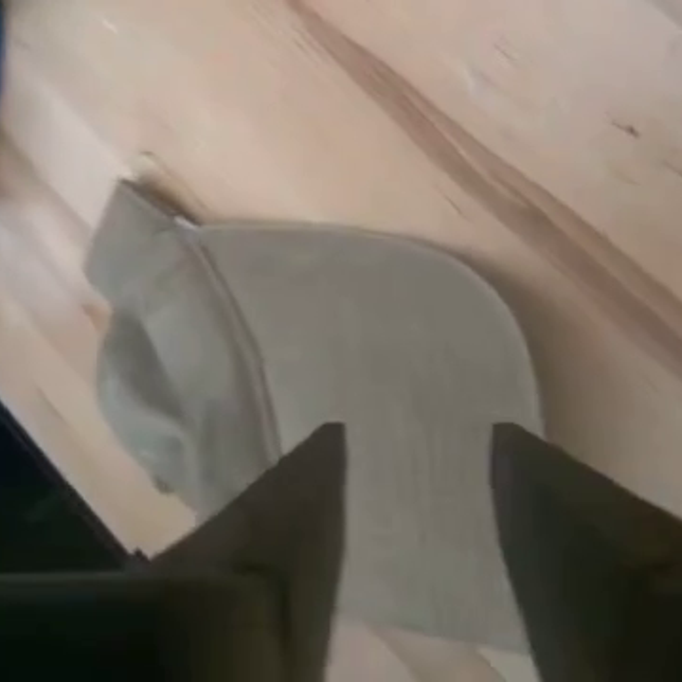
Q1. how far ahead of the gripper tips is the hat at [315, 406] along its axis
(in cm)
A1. about 6.5cm

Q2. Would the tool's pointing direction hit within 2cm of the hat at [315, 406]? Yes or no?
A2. no

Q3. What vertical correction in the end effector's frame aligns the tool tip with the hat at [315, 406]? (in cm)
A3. down by 2.4cm

